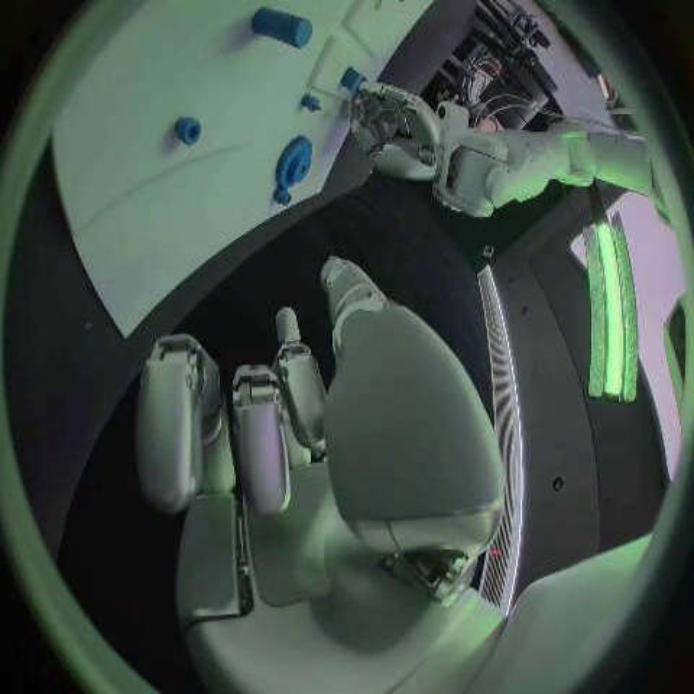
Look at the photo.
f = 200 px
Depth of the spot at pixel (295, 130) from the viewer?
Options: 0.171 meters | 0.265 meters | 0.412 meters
0.171 meters
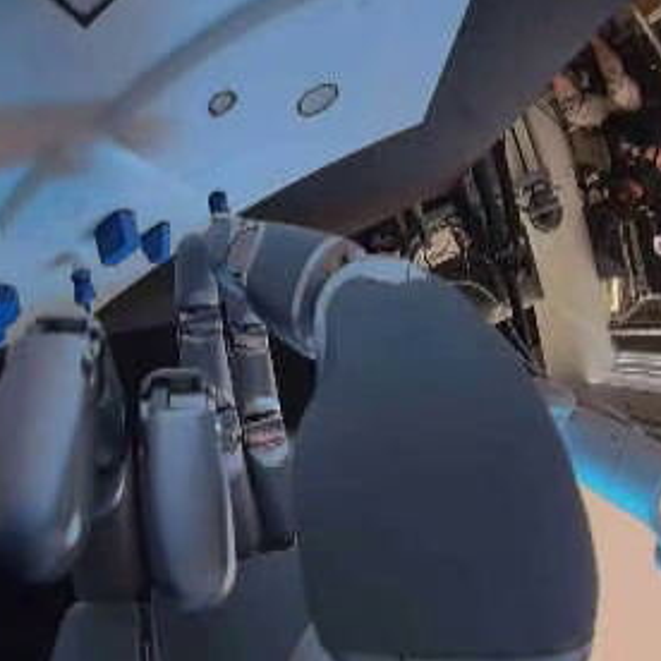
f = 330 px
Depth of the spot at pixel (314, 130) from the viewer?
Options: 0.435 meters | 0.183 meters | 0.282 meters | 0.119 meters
0.183 meters
